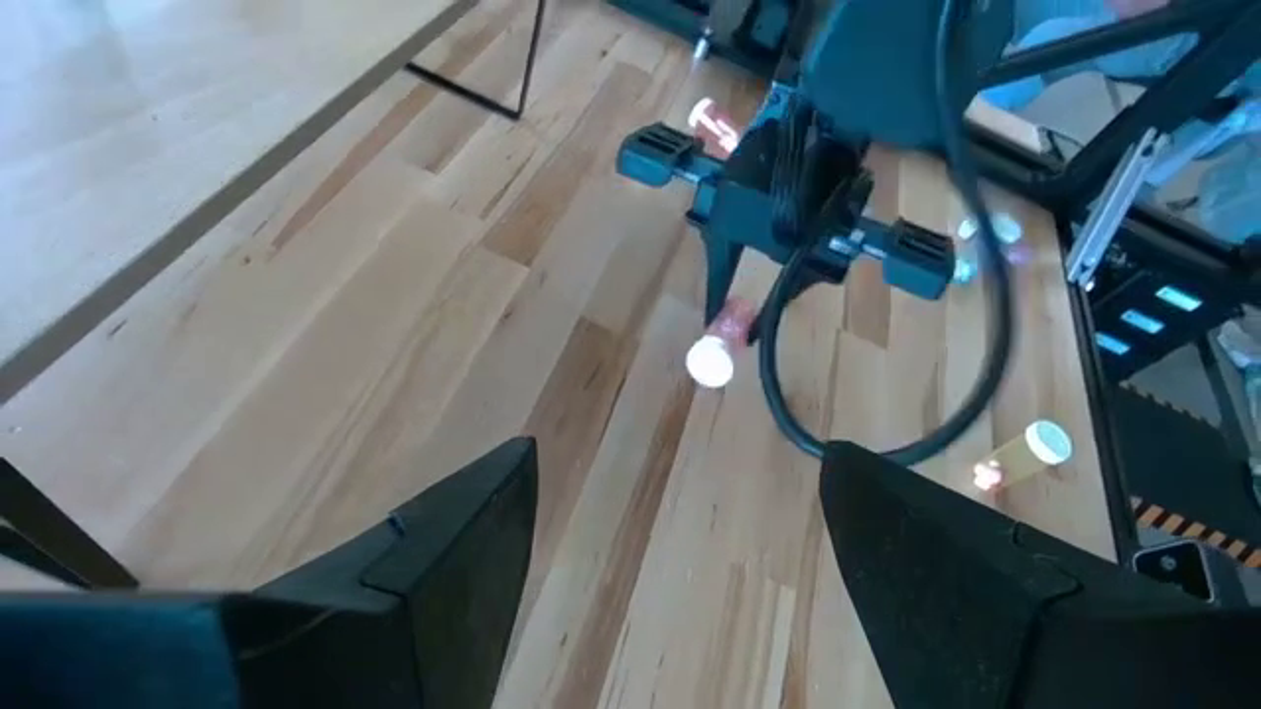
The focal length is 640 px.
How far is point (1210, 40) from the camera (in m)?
0.535
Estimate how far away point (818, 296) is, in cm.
49.1
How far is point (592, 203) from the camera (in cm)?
47.7
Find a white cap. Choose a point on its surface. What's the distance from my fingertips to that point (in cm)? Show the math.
Where the fingertips would meet: at (693, 471), depth ≈ 11.0 cm
White cap: at (1049, 440), depth ≈ 38.6 cm
Forward = object depth − fingertip depth = 38.6 − 11.0 = 27.6 cm
Right of the fingertips ≈ 24.3 cm
Down from the fingertips ≈ 3.0 cm
Distance = √(forward² + right² + down²) = √(27.6² + 24.3² + 3.0²) = 36.9 cm
